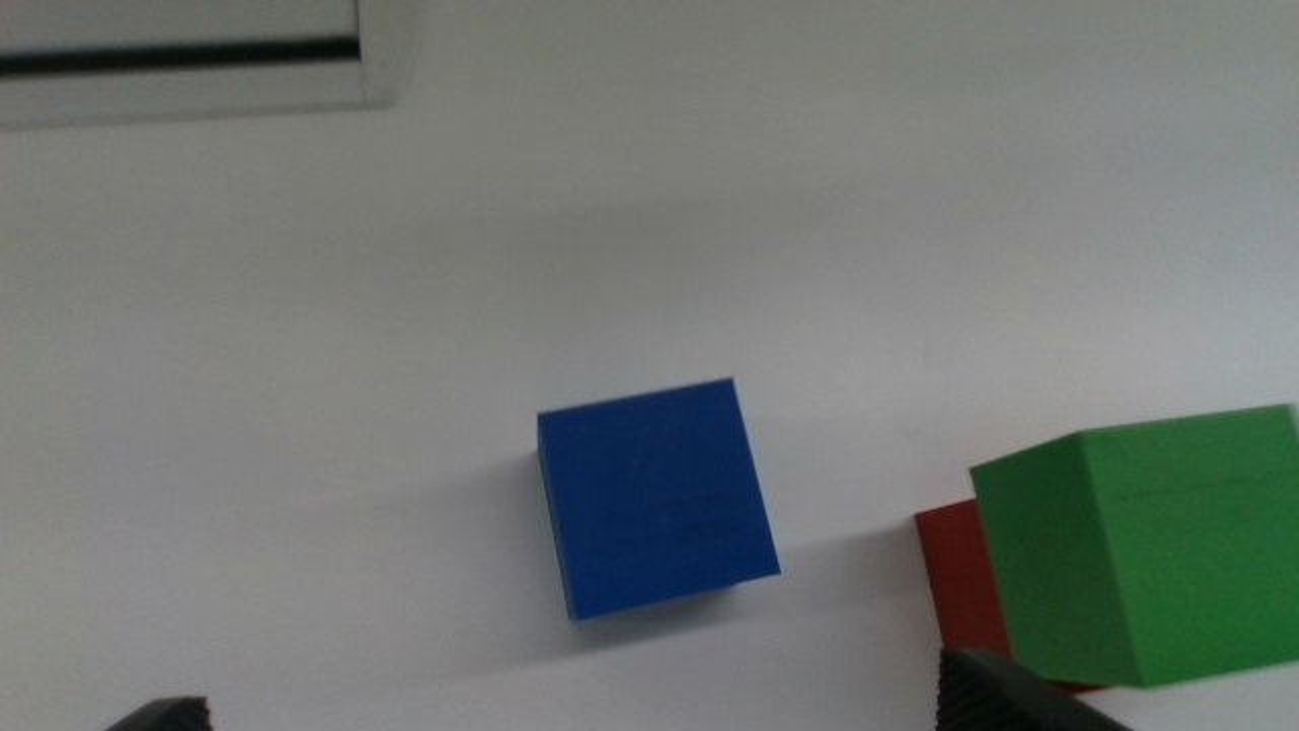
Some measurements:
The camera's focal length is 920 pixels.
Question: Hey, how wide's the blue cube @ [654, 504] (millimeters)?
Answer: 49

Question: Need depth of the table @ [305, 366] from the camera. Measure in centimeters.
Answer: 27.2

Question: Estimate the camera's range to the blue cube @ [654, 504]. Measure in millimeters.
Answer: 216

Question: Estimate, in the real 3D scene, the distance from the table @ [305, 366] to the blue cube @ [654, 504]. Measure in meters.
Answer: 0.122

